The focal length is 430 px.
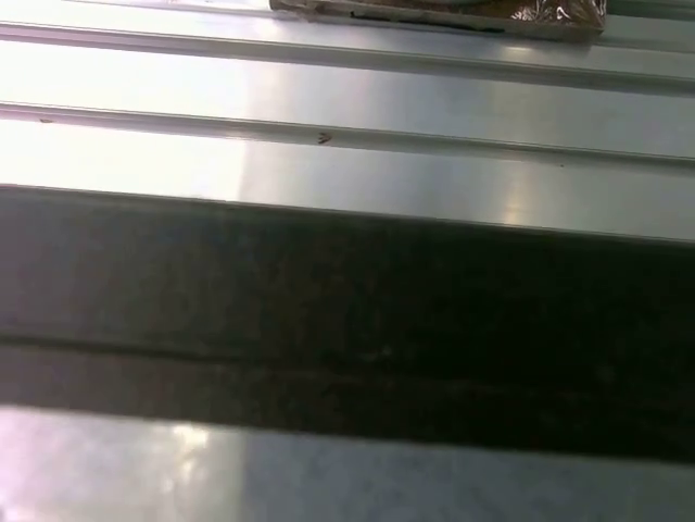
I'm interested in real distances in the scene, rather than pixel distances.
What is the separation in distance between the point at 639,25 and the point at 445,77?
101mm

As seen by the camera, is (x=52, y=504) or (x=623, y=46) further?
(x=623, y=46)

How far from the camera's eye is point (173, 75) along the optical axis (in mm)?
205

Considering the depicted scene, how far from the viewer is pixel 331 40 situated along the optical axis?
20.7cm

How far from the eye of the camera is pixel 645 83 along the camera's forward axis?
20.9 centimetres

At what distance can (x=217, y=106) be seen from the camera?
8.08 inches

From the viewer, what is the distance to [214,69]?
8.11 inches

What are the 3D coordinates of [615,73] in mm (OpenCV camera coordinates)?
(131, -93, 206)

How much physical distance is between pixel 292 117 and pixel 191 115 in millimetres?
48

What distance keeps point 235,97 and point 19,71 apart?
4.09 inches

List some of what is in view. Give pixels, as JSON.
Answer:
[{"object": "dark band", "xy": [348, 327]}]

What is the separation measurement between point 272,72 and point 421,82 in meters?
0.072

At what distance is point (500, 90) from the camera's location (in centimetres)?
20.6

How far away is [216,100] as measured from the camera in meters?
0.205

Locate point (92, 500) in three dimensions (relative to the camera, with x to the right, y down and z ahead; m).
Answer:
(-0.097, 0.091, 0.165)

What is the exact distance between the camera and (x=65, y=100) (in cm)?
20.4

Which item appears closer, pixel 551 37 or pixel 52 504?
pixel 52 504
